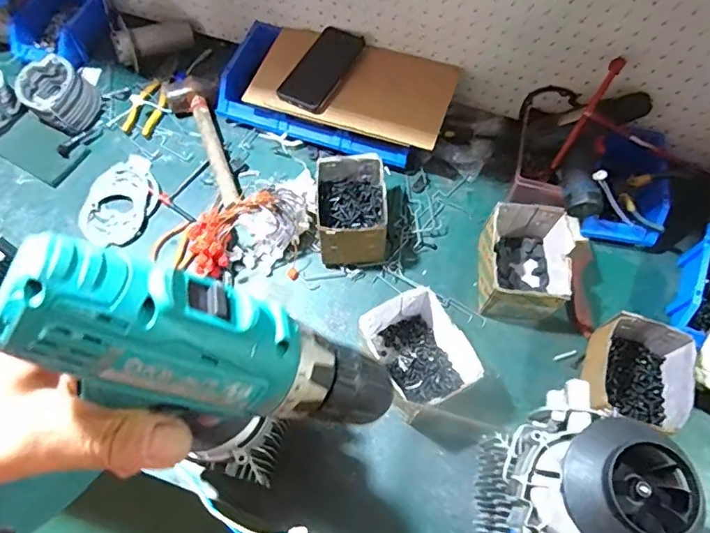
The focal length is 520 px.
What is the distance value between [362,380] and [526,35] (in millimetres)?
710

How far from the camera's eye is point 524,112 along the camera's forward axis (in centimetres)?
89.6

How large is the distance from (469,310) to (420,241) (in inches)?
5.36

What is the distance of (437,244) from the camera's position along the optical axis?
0.837 meters

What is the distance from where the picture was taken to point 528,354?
2.497ft

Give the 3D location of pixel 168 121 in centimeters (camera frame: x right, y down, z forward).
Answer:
(-33.2, -25.8, 93.5)

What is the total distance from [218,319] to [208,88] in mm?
823

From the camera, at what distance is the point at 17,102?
902 millimetres

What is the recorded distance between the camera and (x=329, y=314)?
79.4 cm

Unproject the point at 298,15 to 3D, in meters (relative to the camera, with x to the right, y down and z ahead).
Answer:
(-0.097, -0.433, 0.906)

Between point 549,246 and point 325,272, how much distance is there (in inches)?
13.66

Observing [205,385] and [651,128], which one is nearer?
[205,385]

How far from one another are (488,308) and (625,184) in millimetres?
296

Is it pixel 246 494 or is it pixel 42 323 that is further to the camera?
pixel 246 494

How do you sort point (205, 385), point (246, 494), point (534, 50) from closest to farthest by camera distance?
point (205, 385) < point (246, 494) < point (534, 50)

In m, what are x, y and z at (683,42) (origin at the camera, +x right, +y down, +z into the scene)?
(0.446, -0.304, 0.712)

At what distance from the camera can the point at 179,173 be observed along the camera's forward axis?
0.892m

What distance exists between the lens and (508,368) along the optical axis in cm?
74.8

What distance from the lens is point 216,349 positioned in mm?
213

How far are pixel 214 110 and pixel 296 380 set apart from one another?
0.793 metres

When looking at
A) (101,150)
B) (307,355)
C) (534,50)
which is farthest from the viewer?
(101,150)

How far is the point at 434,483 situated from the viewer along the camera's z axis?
694mm
